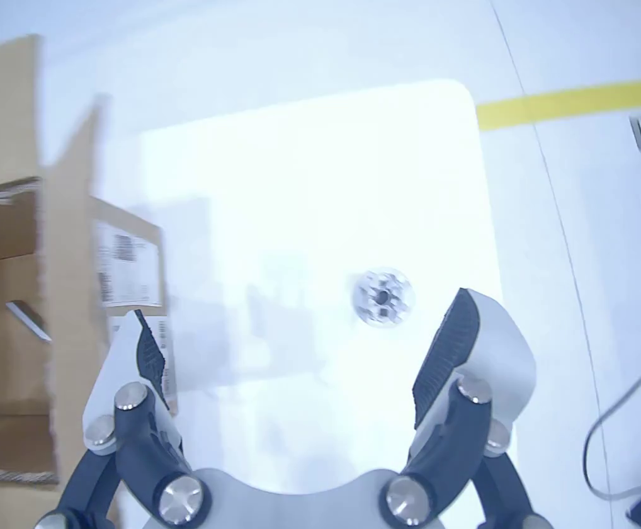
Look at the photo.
The estimated depth of the table @ (306, 199) from the camera is 0.373 metres.
The surface at (473, 242) has a depth from the camera of 0.353 metres.
Between the surface at (165, 3) and the surface at (433, 109), the one that comes first in depth is the surface at (433, 109).
The surface at (396, 229) sits 0.361 metres from the camera.
